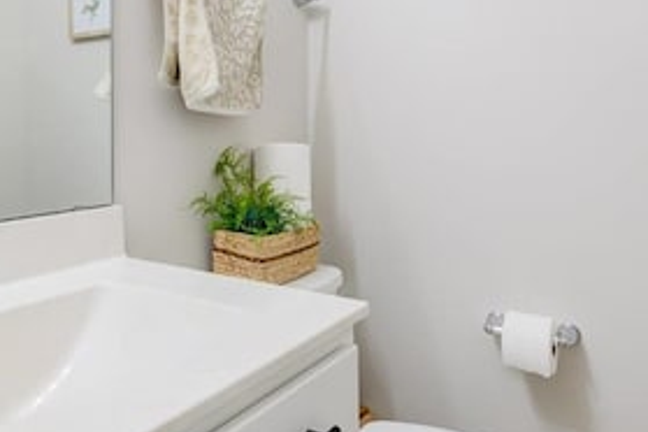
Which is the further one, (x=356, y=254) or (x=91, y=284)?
(x=356, y=254)

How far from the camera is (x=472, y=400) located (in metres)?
1.52

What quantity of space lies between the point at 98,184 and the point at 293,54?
698 mm

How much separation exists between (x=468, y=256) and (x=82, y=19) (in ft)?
3.23

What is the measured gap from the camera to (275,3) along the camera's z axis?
4.85 ft

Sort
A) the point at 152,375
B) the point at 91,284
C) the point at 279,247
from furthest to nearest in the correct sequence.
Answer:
the point at 279,247 > the point at 91,284 > the point at 152,375

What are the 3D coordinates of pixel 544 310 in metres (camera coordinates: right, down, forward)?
(0.47, 0.19, 1.40)

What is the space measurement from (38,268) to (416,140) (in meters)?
0.91

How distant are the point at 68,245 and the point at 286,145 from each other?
1.82 feet

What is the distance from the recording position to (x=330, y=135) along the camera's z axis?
1.61 m

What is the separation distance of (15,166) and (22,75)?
15 cm

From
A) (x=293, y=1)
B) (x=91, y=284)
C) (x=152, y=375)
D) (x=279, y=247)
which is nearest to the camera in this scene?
(x=152, y=375)

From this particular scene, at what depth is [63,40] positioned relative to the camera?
0.97 m

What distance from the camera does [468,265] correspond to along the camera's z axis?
4.83 ft

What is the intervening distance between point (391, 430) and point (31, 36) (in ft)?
3.40

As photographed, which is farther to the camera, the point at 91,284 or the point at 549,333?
the point at 549,333

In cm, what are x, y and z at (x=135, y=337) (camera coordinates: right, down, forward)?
(-26, 16, 83)

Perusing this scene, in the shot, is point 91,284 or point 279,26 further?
point 279,26

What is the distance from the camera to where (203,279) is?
0.91m

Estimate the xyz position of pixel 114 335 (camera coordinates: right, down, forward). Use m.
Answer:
(-0.29, 0.16, 0.85)

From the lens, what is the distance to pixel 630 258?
130 centimetres

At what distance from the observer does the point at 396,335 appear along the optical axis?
1.60 metres

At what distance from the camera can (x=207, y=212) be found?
1.31m
